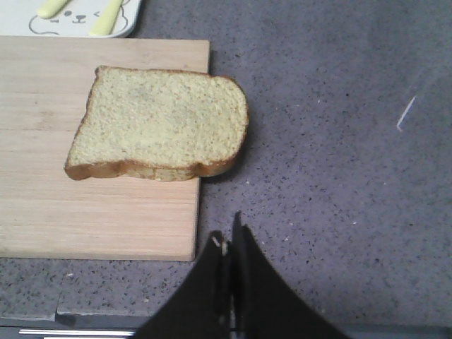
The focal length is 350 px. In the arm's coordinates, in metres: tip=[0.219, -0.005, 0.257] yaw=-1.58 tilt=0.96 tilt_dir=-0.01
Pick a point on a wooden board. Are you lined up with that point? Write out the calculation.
Wooden board: at (55, 215)
Going straight down, the gripper lands at: (236, 332)
Error right in the picture ≈ -0.135 m
Error up in the picture ≈ 0.080 m
Picture right, in the arm's axes = (cos(yaw), sin(yaw)) = (cos(-1.58), sin(-1.58)) = (-0.009, -1.000)
Picture up, in the arm's axes = (-sin(yaw), cos(yaw)) = (1.000, -0.009)
Move = error right × picture right + error up × picture up = -0.135 × (-0.009, -1.000) + 0.080 × (1.000, -0.009) = (0.081, 0.134) m
New position = tip + move = (0.219, -0.005) + (0.081, 0.134) = (0.300, 0.129) m
Distance to move = √(0.081² + 0.134²) = 0.157 m
Lined up (within 0.02 m)? 0.157 ≥ 0.02, so no
